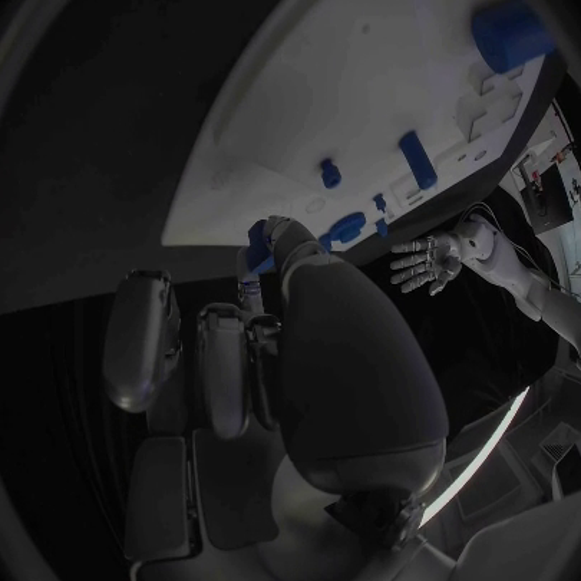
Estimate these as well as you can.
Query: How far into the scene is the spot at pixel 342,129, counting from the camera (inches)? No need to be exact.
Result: Close to 4 in.
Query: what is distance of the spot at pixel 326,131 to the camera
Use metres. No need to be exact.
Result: About 0.11 m.
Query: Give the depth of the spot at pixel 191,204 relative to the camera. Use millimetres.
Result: It's 144 mm away.
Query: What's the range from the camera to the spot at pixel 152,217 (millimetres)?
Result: About 140 mm from the camera.
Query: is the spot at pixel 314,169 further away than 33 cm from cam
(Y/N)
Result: N.
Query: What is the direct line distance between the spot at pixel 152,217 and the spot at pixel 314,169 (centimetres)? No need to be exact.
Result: Close to 14 cm.
